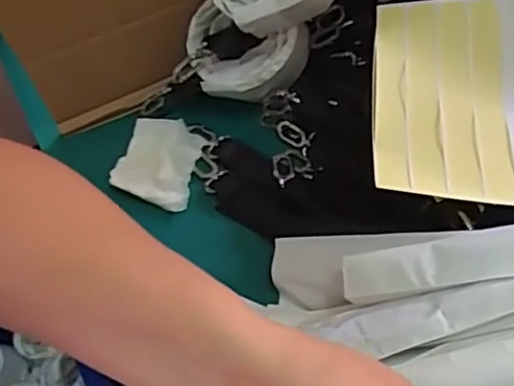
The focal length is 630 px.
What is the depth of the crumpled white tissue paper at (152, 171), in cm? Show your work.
Opposite edges: (180, 120), (142, 200)
True size ≈ 7.1 cm
Size in the image = sqrt((180 - 142)^2 + (200 - 120)^2) = 89 px
Distance = focal length * true size / size in the image = 630 * 7.1 / 89 = 50.3 cm
